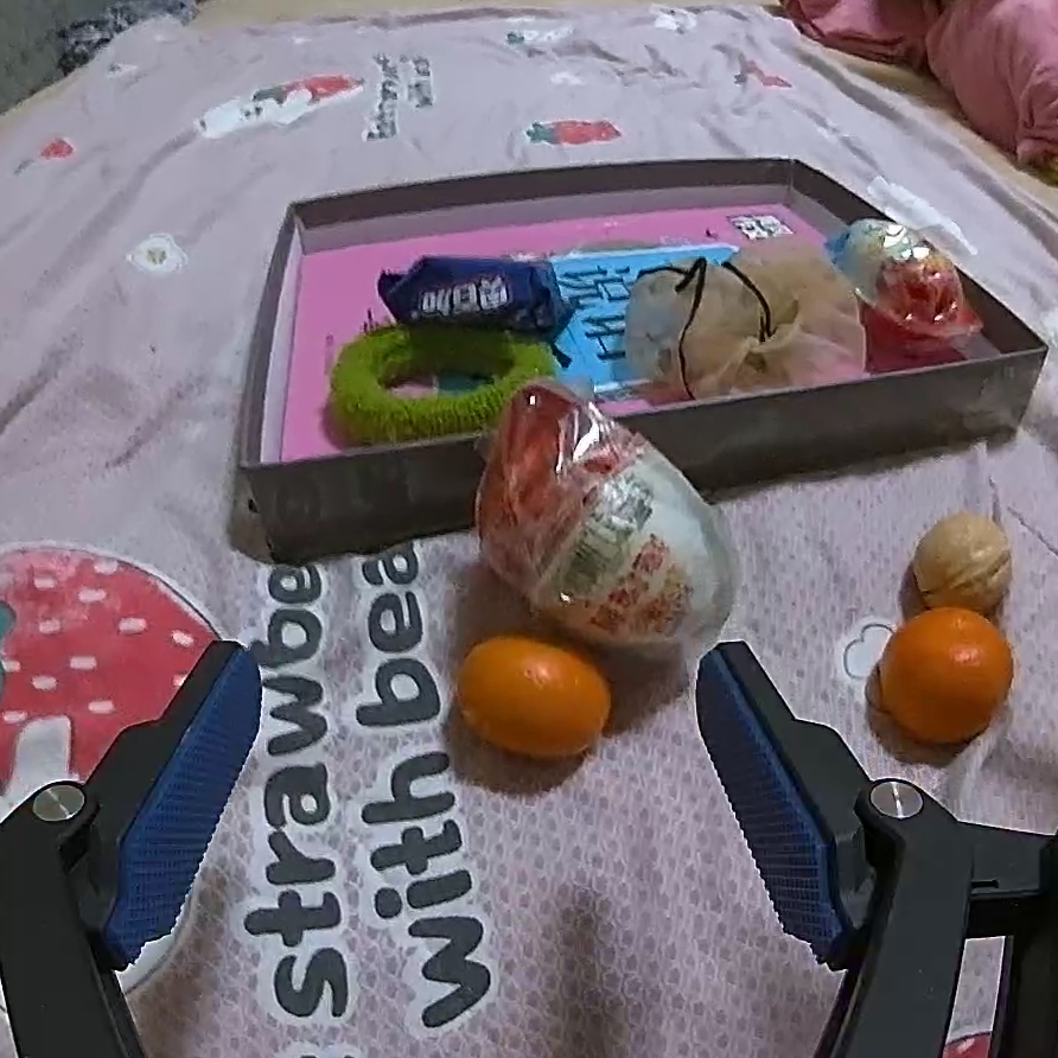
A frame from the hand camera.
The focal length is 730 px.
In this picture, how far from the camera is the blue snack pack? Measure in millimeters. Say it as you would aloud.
two hundred sixty-one millimetres

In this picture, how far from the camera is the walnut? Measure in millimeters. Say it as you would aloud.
one hundred eighty-two millimetres

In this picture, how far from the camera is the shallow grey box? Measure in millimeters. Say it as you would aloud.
two hundred twenty-eight millimetres

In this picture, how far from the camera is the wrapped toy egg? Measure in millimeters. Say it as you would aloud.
two hundred fifty millimetres

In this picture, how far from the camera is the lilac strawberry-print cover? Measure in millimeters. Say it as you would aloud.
three hundred eighty-five millimetres

